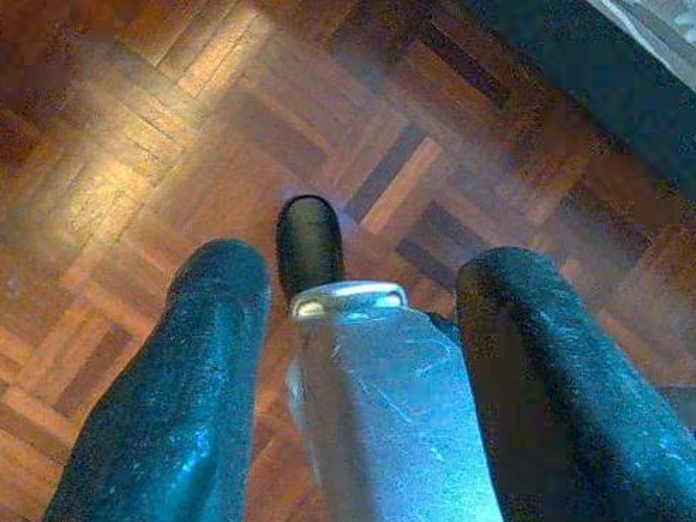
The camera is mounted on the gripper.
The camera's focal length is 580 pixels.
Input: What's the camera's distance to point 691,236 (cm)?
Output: Approximately 70.4 centimetres
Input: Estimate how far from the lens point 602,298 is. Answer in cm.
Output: Approximately 70.2 centimetres
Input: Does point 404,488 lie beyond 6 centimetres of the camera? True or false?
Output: True
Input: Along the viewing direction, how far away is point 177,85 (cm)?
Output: Approximately 60.5 centimetres
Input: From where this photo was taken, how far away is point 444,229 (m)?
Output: Approximately 0.667 metres
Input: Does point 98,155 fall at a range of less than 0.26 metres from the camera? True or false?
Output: False
